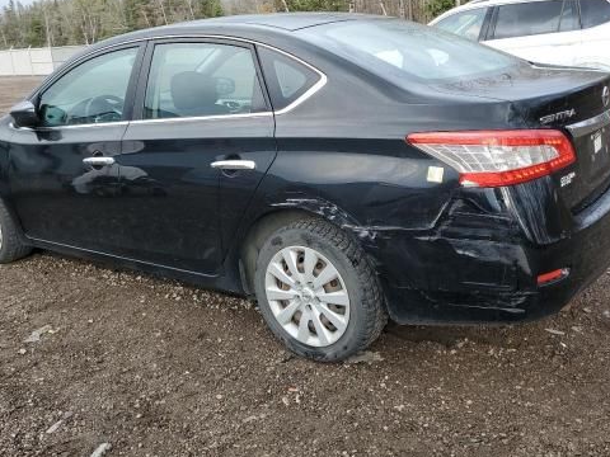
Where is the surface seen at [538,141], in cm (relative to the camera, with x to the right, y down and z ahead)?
(90, -34, 264)

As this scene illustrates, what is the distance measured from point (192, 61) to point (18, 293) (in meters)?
2.07

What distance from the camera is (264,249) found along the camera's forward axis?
3.27 m

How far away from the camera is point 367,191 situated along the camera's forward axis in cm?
285

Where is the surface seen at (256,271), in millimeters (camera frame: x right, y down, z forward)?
(-247, 213, 3370)

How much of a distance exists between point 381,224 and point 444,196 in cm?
30

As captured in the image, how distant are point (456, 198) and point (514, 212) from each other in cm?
22

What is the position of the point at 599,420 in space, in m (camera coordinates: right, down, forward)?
(1.19, 0.78, 2.80)

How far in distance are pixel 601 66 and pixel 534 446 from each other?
6.74m

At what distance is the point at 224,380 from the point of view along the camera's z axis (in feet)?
10.7

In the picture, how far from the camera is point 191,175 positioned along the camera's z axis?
3414mm

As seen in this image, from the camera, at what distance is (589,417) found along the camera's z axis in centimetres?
283

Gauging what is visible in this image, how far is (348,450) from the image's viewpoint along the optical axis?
107 inches

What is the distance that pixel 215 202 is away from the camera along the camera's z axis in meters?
3.37

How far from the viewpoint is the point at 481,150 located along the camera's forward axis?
2.62 m

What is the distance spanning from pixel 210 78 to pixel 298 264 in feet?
3.62

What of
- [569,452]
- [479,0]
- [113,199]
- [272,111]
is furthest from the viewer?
[479,0]

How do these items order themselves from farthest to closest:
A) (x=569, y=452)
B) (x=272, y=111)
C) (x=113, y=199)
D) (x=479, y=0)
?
(x=479, y=0), (x=113, y=199), (x=272, y=111), (x=569, y=452)

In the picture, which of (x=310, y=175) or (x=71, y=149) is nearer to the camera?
(x=310, y=175)

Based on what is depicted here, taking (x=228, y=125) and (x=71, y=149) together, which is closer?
(x=228, y=125)

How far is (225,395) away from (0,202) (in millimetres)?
2548

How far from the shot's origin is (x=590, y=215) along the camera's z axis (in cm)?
291
